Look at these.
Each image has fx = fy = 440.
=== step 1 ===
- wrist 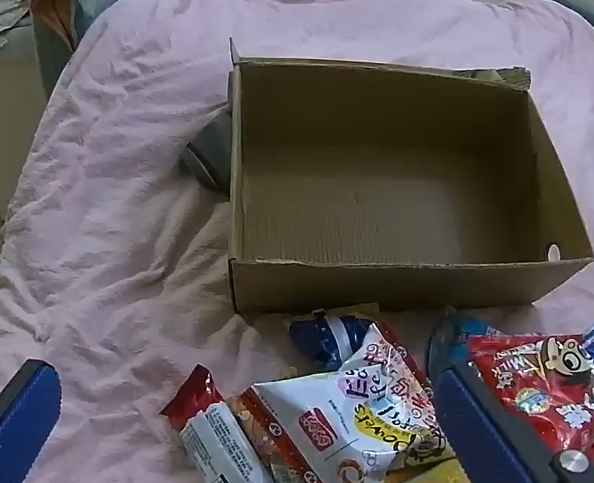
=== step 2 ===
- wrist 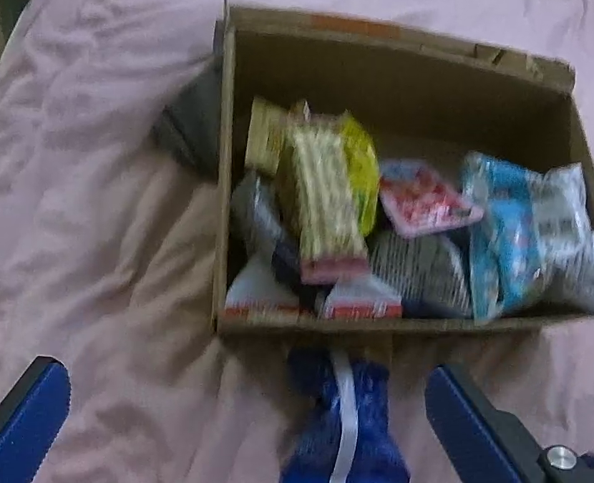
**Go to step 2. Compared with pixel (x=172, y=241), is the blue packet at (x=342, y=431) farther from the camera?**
No

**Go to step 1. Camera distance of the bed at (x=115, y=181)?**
The depth is 42.7 cm.

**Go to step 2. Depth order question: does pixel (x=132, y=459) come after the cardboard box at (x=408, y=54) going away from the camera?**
No

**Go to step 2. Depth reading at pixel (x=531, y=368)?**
Looks like 30.8 cm.

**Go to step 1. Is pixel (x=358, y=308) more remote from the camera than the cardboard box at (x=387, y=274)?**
Yes

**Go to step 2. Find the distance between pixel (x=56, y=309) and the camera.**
Looks like 25.3 cm.

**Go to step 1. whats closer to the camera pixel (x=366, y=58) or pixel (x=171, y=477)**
Should be pixel (x=171, y=477).

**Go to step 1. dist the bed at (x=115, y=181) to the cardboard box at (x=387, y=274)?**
Roughly 29.8 cm in a straight line.

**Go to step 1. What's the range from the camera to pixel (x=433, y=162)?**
44.2 cm or so.

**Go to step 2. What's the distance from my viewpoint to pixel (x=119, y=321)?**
It's about 26.3 cm away.

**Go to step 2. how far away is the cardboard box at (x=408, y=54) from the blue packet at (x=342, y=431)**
Looks like 24.1 cm.

